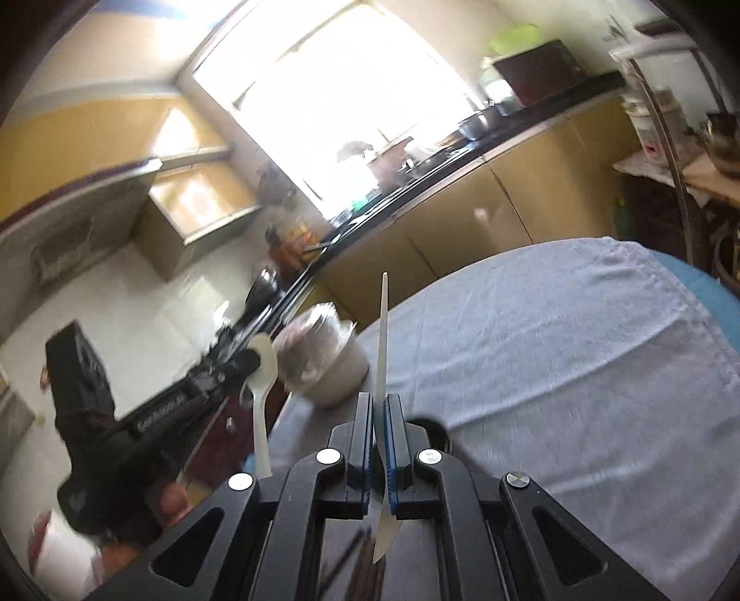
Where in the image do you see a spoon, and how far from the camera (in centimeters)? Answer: (x=262, y=370), 20.1 centimeters
